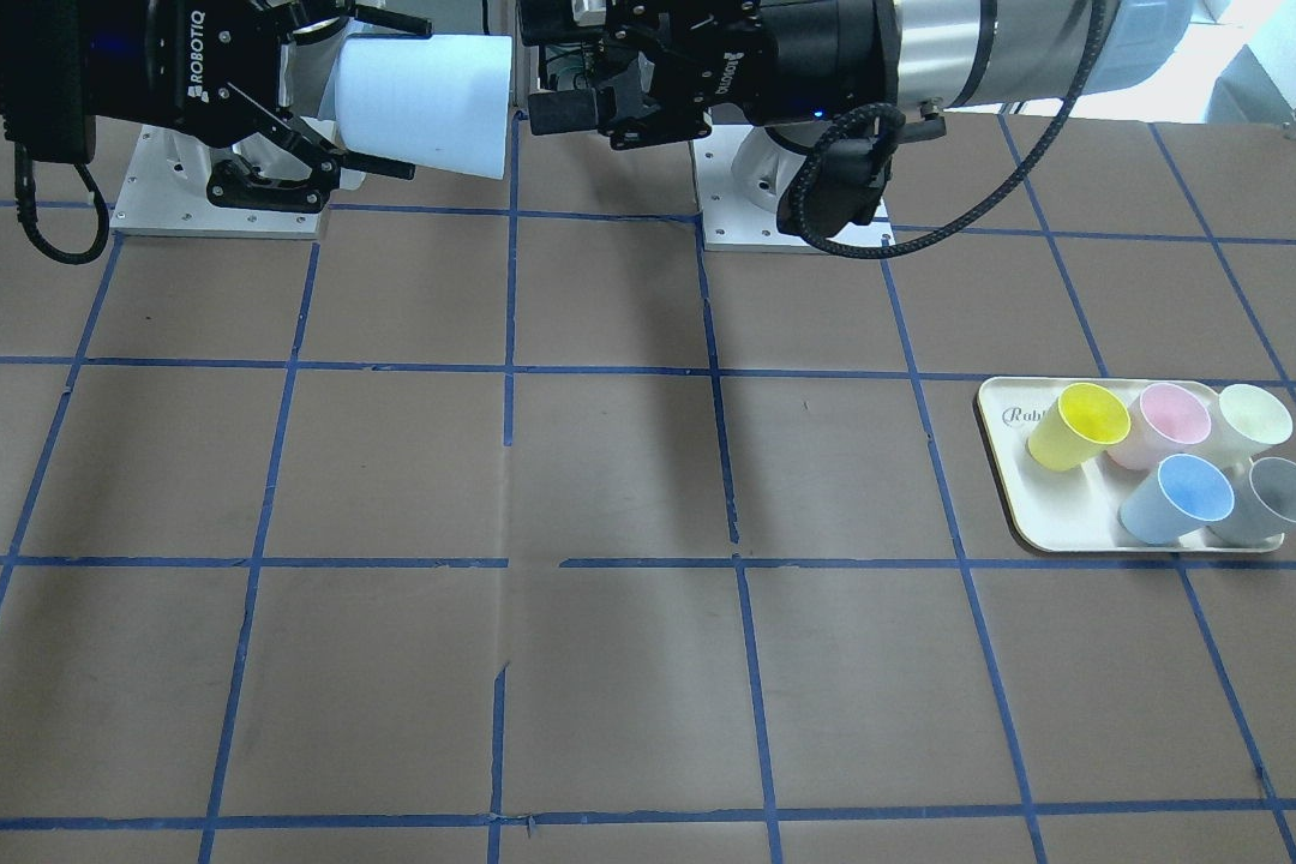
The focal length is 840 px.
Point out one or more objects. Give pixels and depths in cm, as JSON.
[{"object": "yellow plastic cup", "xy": [1084, 419], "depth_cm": 92.0}, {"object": "cream serving tray", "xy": [1078, 509], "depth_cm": 90.7}, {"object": "cream white plastic cup", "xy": [1246, 421], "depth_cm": 92.0}, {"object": "blue plastic cup on tray", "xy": [1182, 493], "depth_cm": 87.1}, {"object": "grey plastic cup", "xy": [1272, 501], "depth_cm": 86.6}, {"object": "pink plastic cup", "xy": [1164, 419], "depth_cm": 91.9}]
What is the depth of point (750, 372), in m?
0.985
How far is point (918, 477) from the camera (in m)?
0.922
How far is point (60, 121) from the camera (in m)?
0.347
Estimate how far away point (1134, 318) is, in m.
1.046
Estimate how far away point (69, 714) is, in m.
0.763
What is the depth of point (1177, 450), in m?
0.874
